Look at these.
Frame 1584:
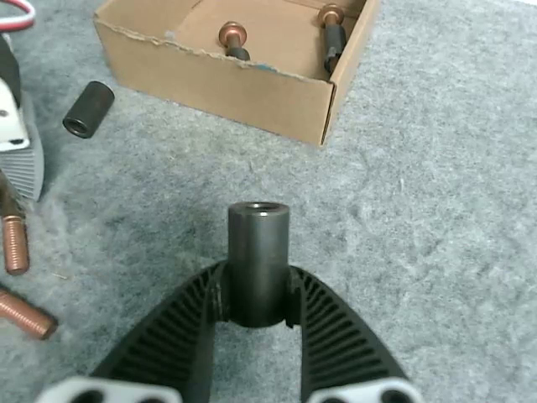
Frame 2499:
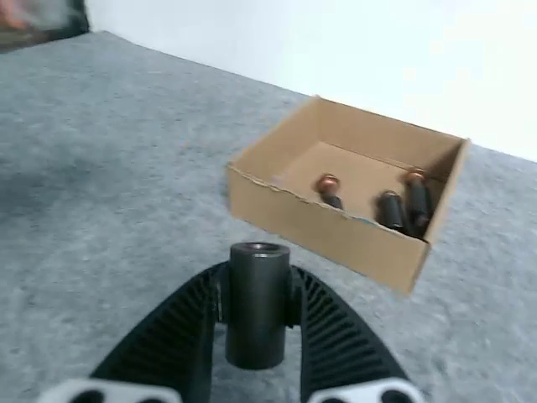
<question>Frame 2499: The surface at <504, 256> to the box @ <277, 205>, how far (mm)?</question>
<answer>About 176mm, straight-line.</answer>
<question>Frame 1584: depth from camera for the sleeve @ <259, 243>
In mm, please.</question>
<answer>It's 112mm away.</answer>
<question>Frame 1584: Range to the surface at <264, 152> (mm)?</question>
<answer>235mm from the camera.</answer>
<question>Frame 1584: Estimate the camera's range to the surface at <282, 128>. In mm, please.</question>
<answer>Somewhere near 238mm.</answer>
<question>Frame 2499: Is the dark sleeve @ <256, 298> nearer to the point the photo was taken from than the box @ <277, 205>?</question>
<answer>yes</answer>
